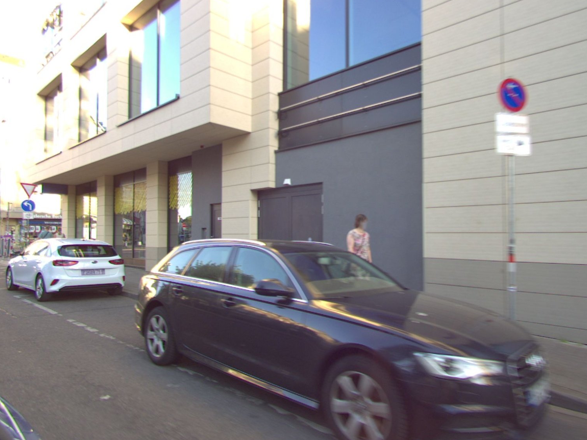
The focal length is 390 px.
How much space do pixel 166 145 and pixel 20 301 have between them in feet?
17.1

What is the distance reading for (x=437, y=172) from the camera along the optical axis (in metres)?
6.47

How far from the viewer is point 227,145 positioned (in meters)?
10.8

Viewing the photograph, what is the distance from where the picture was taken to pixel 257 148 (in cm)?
986

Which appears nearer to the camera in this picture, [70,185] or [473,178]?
[473,178]

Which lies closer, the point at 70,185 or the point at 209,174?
the point at 209,174

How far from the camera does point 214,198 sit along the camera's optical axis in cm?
1155

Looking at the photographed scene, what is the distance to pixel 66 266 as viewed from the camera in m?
9.17

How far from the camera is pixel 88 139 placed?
1698 centimetres

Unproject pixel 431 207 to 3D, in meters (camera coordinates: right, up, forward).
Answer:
(2.37, 0.22, 6.57)

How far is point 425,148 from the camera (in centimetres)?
666

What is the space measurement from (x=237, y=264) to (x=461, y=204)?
3.70m

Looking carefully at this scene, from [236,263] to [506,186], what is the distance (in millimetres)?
4114

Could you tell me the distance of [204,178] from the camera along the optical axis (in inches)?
472

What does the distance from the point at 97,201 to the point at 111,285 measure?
929cm

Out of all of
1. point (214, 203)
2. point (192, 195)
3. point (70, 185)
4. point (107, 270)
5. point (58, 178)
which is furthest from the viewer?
point (70, 185)

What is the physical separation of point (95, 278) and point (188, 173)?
485 centimetres

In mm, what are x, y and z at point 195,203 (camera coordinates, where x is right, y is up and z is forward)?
(-3032, 484, 12311)

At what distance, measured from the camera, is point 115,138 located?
42.8 ft

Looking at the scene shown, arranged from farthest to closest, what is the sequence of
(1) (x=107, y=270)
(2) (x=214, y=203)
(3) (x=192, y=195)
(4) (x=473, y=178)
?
(3) (x=192, y=195)
(2) (x=214, y=203)
(1) (x=107, y=270)
(4) (x=473, y=178)

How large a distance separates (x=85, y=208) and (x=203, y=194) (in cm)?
1118

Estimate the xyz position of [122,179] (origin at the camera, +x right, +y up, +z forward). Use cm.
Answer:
(-737, 169, 1739)
